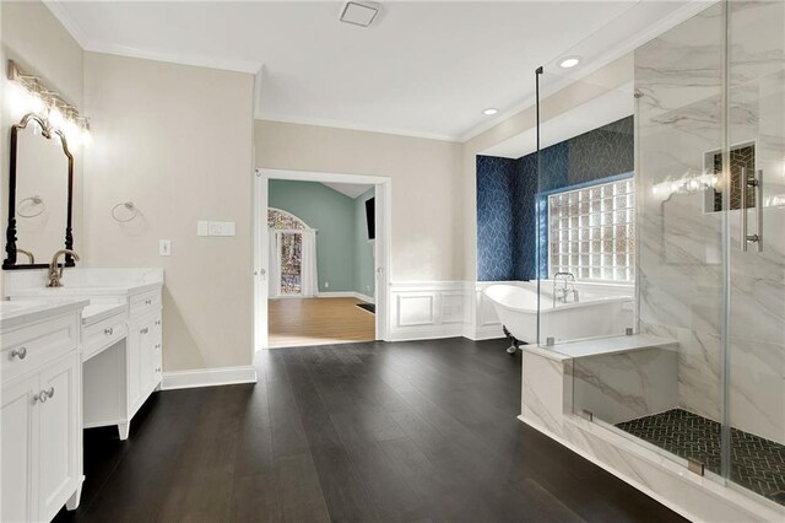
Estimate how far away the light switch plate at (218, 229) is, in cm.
325.6
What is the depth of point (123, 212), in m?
3.035
